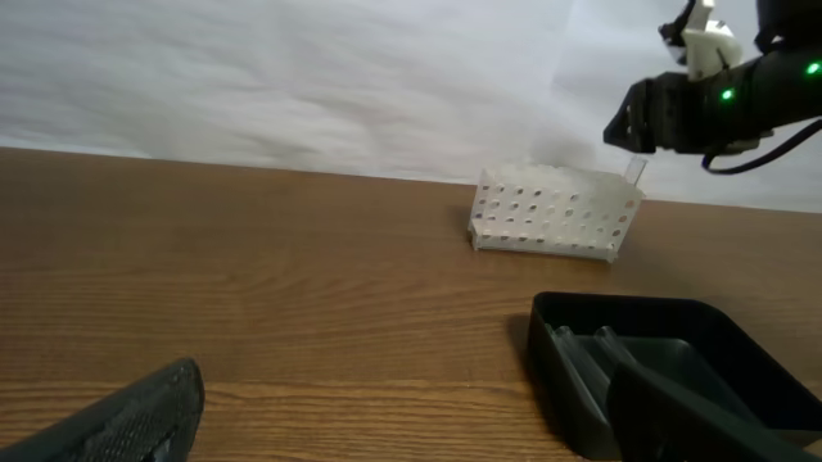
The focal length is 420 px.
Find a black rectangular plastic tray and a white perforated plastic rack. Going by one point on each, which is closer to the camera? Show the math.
Black rectangular plastic tray: pixel (686, 342), depth ≈ 38.5 cm
White perforated plastic rack: pixel (549, 209), depth ≈ 47.9 cm
Comparison: 38.5 < 47.9
Closer to the camera: black rectangular plastic tray
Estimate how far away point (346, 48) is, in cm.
53.7
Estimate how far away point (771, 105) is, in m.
0.304
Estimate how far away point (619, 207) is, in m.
0.485
